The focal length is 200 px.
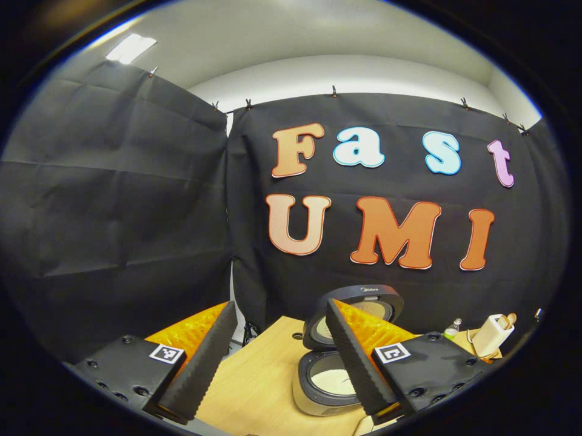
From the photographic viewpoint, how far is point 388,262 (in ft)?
2.382

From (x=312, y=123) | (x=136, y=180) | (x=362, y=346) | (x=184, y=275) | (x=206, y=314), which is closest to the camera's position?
(x=362, y=346)

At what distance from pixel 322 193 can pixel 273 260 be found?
47.6cm

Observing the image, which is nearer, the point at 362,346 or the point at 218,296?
the point at 362,346

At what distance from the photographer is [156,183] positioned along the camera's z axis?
65.3 centimetres

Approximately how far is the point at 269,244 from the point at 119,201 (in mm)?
767

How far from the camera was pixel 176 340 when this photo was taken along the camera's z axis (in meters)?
0.071

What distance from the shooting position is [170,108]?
66.4 cm

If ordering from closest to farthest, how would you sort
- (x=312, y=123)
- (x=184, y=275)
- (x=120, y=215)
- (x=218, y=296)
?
(x=120, y=215), (x=184, y=275), (x=312, y=123), (x=218, y=296)

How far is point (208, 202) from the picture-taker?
95.6cm

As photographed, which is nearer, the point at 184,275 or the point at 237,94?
the point at 184,275

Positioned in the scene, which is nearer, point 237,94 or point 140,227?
point 140,227

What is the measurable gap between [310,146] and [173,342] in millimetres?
971

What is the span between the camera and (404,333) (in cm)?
7.7

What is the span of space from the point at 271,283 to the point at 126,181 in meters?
0.949

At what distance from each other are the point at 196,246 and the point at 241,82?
134.5 centimetres

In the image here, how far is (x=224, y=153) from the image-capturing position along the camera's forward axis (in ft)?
3.577

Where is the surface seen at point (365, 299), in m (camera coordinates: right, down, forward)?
(0.148, 0.180, 0.330)

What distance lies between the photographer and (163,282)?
0.657 meters

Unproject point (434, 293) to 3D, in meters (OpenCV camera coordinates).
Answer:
(0.654, 0.377, 0.630)

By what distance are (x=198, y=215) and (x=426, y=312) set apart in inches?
48.91

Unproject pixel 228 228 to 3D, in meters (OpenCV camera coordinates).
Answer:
(-0.372, 0.071, 1.104)

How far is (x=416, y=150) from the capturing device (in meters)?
0.689
